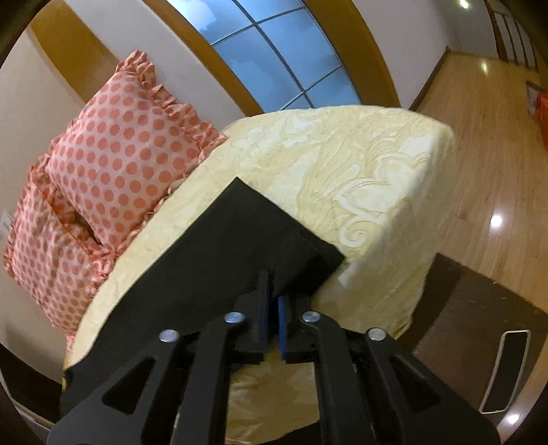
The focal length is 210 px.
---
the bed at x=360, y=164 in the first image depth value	16 centimetres.
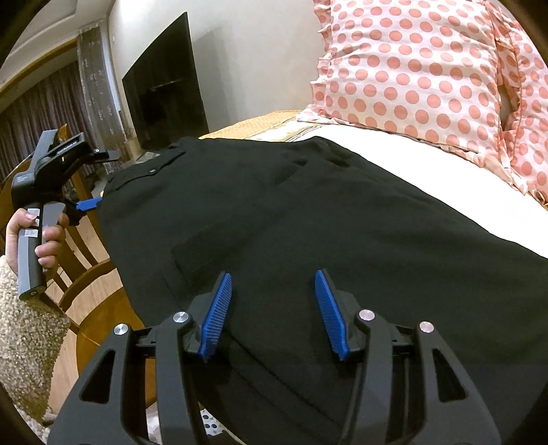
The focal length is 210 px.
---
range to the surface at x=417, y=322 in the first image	27 centimetres.
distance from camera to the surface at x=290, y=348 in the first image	7 centimetres.
